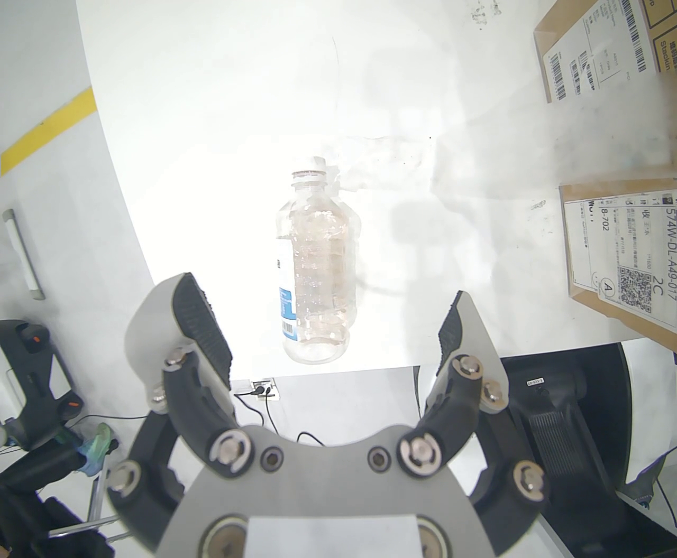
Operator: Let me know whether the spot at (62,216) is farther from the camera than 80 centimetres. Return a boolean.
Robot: true
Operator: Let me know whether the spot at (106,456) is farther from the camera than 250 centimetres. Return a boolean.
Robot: false
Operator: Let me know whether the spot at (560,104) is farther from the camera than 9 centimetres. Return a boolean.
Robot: true
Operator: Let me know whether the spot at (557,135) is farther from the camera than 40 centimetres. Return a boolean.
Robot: false
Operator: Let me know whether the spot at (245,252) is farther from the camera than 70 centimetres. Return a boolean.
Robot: false
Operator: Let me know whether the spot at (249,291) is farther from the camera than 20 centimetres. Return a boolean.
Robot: true
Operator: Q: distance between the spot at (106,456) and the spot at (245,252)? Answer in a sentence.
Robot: The distance is about 200.8 centimetres.
